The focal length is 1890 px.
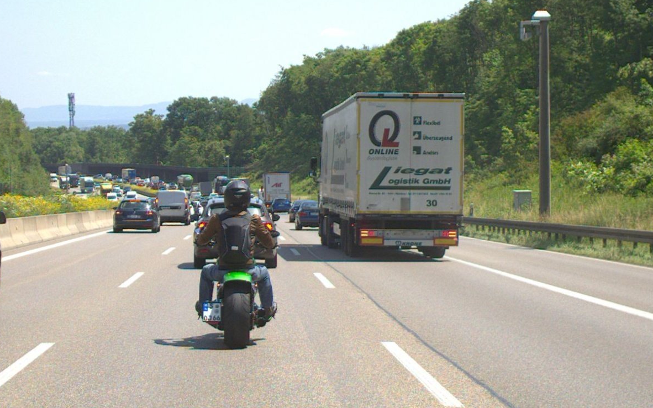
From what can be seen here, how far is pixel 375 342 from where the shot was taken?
19890 millimetres

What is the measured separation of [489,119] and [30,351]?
27047 millimetres

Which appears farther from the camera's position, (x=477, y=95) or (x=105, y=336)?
(x=477, y=95)

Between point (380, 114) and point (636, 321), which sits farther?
point (380, 114)

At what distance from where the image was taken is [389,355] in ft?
59.2

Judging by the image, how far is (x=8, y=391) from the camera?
48.3 feet

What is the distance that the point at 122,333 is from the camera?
68.4 ft

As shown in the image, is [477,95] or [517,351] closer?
[517,351]

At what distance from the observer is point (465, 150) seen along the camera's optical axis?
4441cm

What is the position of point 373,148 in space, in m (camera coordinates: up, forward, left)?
(1.27, 43.90, -1.08)

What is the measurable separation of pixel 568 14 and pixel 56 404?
59697 millimetres

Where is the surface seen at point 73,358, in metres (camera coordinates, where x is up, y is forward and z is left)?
(-1.44, 17.65, 2.37)

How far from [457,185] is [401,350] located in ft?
84.5

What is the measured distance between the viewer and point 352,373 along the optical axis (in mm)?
16333

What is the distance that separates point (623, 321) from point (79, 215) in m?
47.3

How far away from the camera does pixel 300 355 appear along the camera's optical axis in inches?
710

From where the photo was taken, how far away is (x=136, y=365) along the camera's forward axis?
55.8 feet

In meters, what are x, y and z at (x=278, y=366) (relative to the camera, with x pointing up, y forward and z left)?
(-1.45, 16.98, 0.43)

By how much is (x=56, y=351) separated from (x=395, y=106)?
86.8 ft

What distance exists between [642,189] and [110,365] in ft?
178

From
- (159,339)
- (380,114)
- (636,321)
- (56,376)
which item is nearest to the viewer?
(56,376)

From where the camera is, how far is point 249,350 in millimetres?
17867

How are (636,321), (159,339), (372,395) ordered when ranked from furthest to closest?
(636,321) → (159,339) → (372,395)
